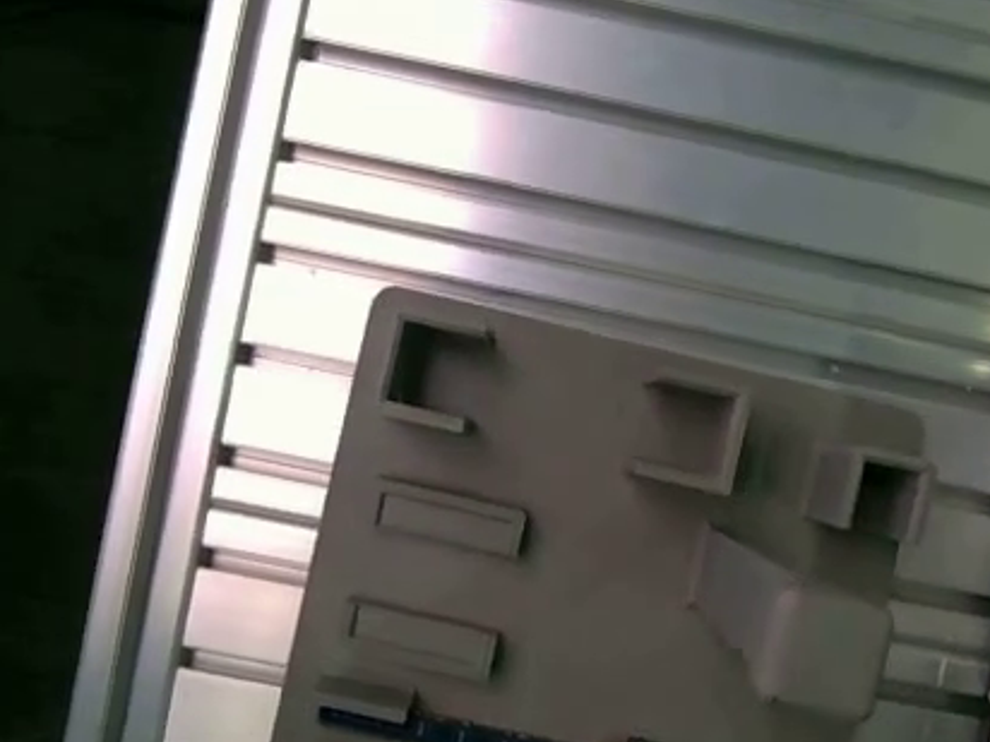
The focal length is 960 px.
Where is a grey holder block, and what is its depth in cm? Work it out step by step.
Pixel: (815, 644)
Opposite edges: (756, 689), (804, 584)
Apparent span = sqrt((804 - 756)^2 + (689 - 584)^2) = 115 px
Actual span ≈ 2.8 cm
Distance from the camera = focal length * actual span / apparent span = 960 * 2.8 / 115 = 23.4 cm
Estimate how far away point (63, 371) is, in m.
1.144
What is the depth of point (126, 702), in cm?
37.0
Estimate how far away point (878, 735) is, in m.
0.374
